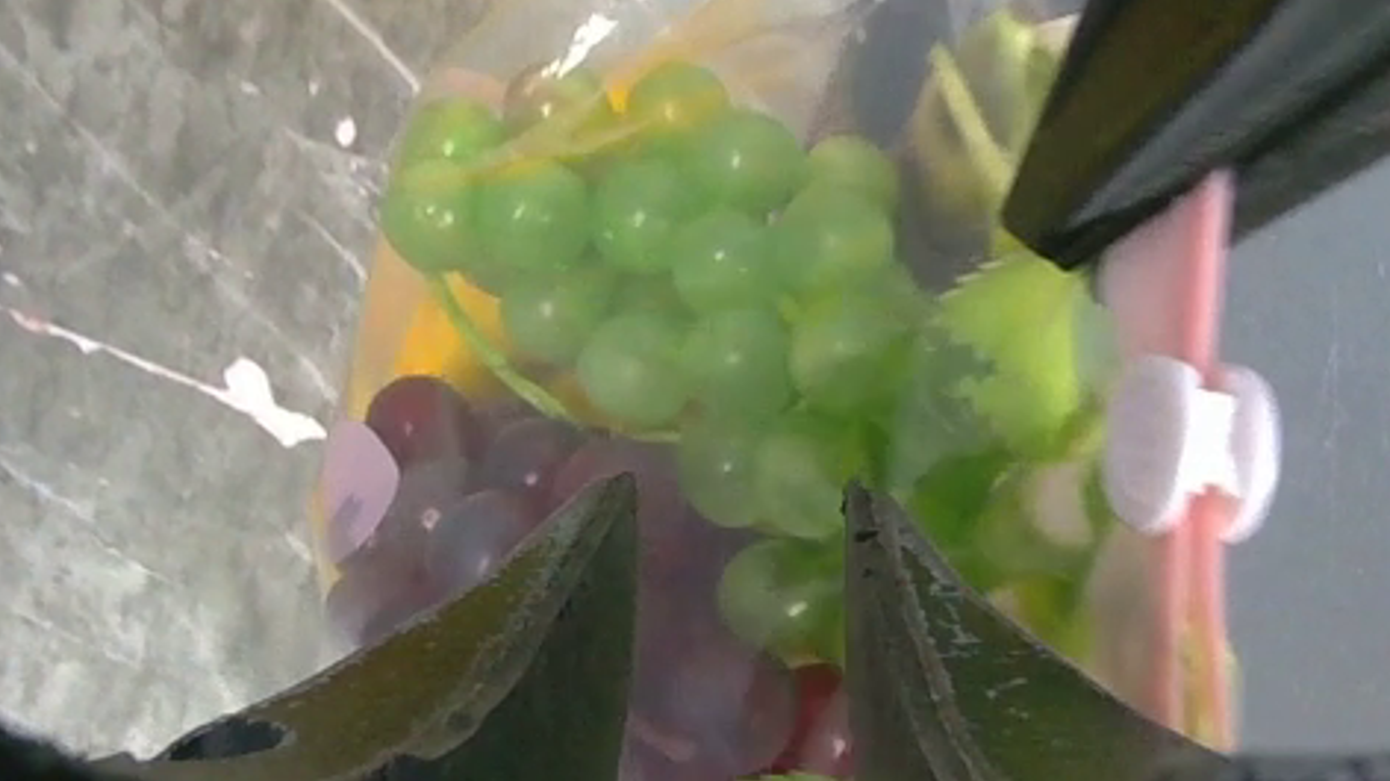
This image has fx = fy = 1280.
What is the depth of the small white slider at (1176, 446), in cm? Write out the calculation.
True span: about 1.5 cm
Edges: (1108, 438), (1280, 459)
Span in pixels = sqrt((1280 - 1108)^2 + (459 - 438)^2) = 173 px
Distance from the camera = focal length * true span / span in pixels = 1280 * 1.5 / 173 = 11.1 cm
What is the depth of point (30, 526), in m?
0.333
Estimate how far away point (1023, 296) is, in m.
0.149
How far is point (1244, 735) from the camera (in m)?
0.487
